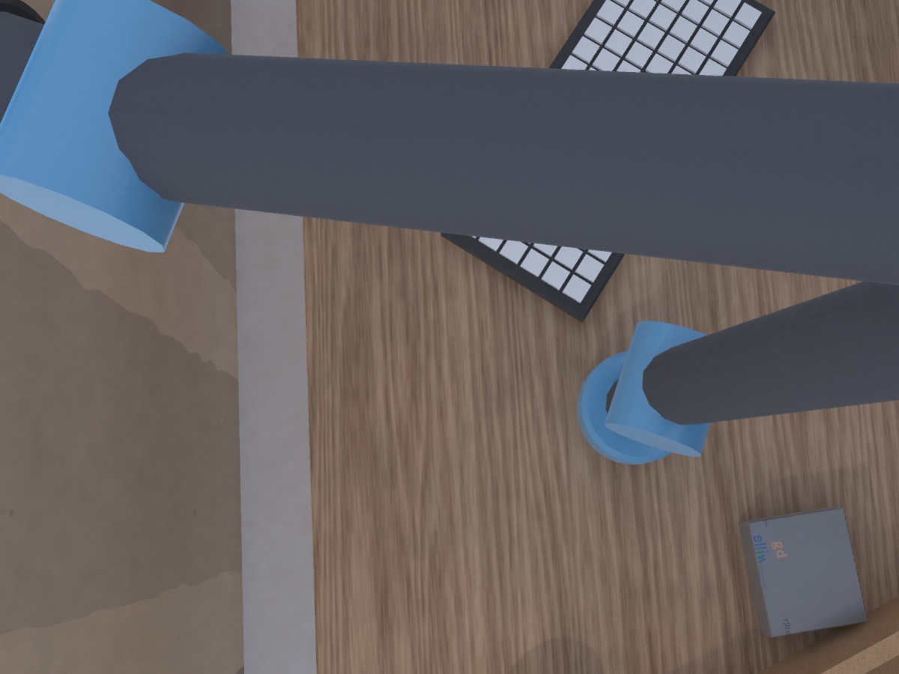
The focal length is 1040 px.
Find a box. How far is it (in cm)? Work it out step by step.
Location: (802, 572)
Endpoints: (791, 512), (814, 629)
Apparent span = sqrt((814 - 791)^2 + (629 - 512)^2) = 119 px
Physical span ≈ 8.4 cm
Depth = focal length * physical span / apparent span = 1040 * 8.4 / 119 = 73.4 cm
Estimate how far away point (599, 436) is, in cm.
76.0
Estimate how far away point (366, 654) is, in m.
0.77
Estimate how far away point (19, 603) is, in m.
0.76
